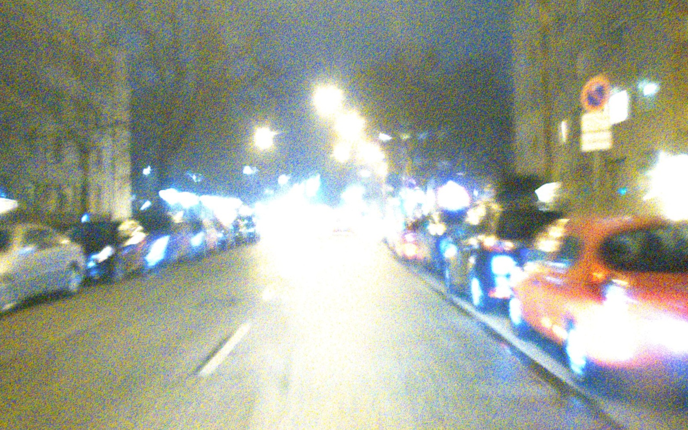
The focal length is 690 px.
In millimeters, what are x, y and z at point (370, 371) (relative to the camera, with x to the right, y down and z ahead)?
(273, 1531, 7057)

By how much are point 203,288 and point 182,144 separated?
95.7ft

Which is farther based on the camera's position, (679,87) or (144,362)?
(679,87)

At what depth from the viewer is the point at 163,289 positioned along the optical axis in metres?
14.2

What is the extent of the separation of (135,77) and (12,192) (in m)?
17.5

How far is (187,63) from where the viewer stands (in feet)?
129

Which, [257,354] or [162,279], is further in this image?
[162,279]

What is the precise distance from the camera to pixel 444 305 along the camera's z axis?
11.9 meters

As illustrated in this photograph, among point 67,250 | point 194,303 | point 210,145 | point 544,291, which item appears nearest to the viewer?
point 544,291

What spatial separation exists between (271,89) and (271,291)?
25.8m

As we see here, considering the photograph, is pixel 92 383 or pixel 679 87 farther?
pixel 679 87

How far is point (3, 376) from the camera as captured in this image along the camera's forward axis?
259 inches

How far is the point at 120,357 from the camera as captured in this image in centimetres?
744

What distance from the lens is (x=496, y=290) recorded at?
10.3 metres

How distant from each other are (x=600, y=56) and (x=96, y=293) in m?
24.2

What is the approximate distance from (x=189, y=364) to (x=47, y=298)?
7.54 metres

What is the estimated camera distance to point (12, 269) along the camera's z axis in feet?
36.9

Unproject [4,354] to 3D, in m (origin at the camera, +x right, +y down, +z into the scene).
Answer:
(-3.71, 1.46, 7.63)

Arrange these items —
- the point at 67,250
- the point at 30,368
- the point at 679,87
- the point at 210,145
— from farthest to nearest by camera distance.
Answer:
the point at 210,145, the point at 679,87, the point at 67,250, the point at 30,368

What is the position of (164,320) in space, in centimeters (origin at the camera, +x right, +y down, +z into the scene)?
(-254, 142, 982)

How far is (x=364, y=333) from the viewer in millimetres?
8960

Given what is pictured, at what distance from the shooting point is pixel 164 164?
39.7 m

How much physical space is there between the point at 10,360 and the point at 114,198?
2397 inches
